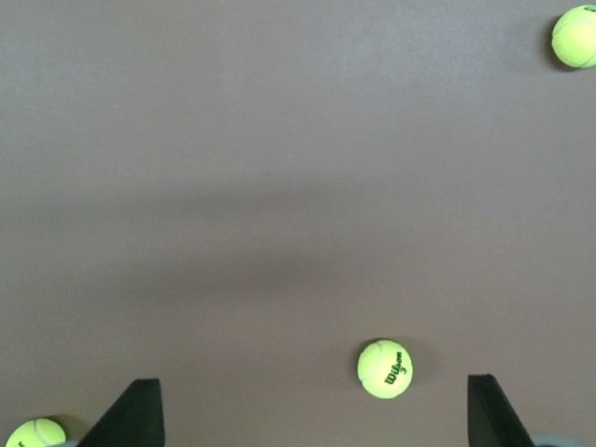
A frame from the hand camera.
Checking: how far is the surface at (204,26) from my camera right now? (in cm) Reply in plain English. The surface at (204,26) lies at roughly 60.7 centimetres from the camera.
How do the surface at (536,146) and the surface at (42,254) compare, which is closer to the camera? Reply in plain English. Looking at the surface at (536,146) and the surface at (42,254), what sits nearer the lens is the surface at (536,146).
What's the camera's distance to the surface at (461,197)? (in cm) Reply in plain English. The distance between the lens and the surface at (461,197) is 62.2 centimetres.
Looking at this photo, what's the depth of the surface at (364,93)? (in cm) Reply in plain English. The camera sees the surface at (364,93) at a depth of 60.6 centimetres.
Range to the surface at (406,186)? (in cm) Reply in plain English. The estimated depth of the surface at (406,186) from the camera is 62.7 centimetres.
